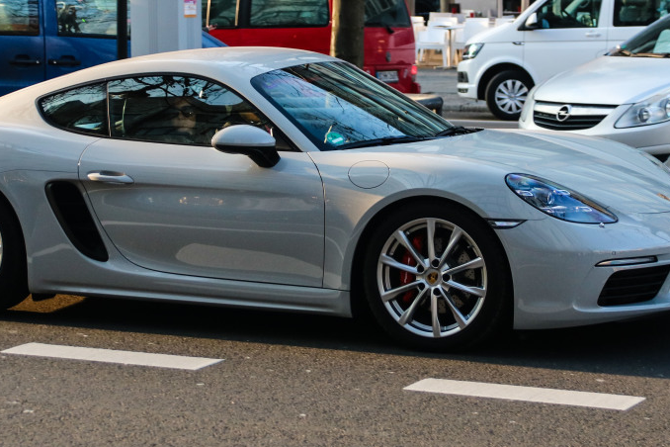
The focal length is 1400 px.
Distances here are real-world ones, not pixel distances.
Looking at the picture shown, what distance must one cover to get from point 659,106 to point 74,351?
517 cm

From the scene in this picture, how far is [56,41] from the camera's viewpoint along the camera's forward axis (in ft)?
37.2

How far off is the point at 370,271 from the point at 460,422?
3.68ft

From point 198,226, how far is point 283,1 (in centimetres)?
1099

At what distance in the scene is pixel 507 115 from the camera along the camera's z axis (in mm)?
17606

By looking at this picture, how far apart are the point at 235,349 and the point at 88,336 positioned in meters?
0.73

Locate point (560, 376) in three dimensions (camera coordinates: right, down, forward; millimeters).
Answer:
(897, 606, 5621)

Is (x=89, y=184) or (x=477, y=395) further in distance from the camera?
(x=89, y=184)

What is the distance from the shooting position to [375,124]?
21.3 ft

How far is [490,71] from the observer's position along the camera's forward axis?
17.7 m

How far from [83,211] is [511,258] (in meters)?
2.02

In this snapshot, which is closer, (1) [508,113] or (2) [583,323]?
(2) [583,323]

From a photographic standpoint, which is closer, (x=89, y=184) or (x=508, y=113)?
(x=89, y=184)

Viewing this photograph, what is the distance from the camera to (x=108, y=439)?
15.8 ft

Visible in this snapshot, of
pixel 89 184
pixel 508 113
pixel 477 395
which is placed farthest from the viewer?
pixel 508 113

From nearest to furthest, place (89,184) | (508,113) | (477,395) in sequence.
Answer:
(477,395) → (89,184) → (508,113)

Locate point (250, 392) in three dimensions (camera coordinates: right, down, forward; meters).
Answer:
(-0.32, 0.65, 5.41)

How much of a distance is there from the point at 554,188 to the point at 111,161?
79.3 inches

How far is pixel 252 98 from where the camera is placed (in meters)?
6.28

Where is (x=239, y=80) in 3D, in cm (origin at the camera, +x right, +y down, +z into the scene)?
(-43, -65, 635)

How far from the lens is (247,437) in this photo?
190 inches

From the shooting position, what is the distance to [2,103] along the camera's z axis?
6909 mm

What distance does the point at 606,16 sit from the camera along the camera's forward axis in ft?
55.5
